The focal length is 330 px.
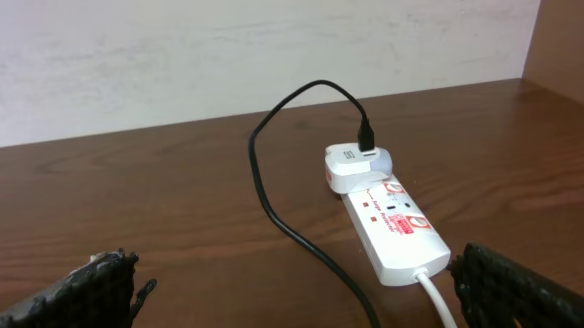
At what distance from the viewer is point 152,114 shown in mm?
595

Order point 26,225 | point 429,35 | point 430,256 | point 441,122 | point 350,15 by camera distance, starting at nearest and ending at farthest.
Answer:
point 430,256
point 26,225
point 441,122
point 350,15
point 429,35

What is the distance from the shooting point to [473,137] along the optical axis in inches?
18.44

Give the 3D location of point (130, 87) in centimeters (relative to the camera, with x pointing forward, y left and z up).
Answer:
(56.3, 28.5, 13.5)

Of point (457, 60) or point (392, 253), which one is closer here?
point (392, 253)

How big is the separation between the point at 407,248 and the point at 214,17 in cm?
45.9

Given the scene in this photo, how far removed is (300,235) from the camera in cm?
33.0

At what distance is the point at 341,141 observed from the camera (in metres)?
0.492

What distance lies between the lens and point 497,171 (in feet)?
1.302

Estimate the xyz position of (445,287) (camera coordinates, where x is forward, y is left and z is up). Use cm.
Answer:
(26.5, -12.5, -10.0)

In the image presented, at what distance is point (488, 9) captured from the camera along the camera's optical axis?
1.906ft

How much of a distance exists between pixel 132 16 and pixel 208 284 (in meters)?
0.445

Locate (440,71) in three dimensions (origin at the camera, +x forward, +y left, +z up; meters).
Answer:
(0.631, -0.289, 0.180)

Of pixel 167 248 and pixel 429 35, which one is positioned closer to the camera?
pixel 167 248

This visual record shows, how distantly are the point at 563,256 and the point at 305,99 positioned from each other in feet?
1.471

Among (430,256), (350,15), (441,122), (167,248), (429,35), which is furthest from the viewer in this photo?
(429,35)

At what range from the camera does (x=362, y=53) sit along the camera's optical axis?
0.592 m

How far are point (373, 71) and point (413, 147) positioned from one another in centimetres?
21.5

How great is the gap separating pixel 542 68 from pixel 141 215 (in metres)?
0.727

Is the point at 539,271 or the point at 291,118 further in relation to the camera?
the point at 291,118

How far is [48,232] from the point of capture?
14.59 inches

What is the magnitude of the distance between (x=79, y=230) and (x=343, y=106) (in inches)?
17.82

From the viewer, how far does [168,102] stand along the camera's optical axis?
58.7cm
